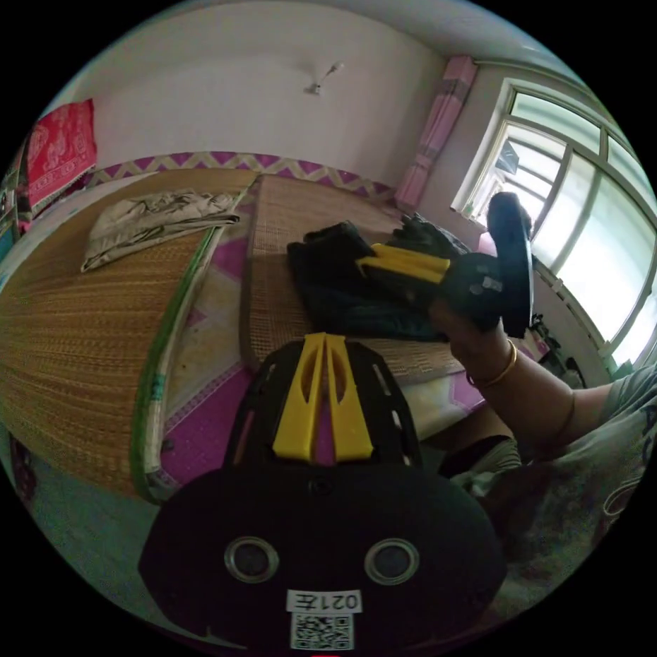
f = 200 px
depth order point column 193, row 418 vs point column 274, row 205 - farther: Point column 274, row 205.
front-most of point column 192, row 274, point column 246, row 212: Point column 192, row 274.
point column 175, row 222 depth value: 16 in.
